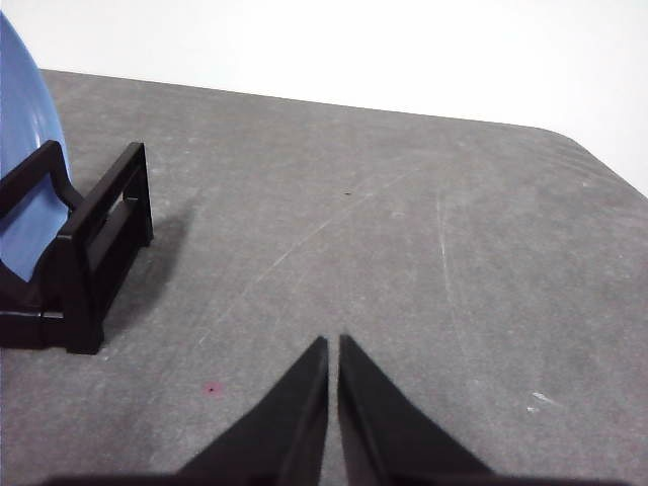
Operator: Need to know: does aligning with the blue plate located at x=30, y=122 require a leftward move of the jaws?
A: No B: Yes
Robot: B
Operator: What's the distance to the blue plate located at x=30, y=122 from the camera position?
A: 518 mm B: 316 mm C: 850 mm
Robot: B
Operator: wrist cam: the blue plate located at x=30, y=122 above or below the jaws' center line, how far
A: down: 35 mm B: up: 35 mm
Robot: B
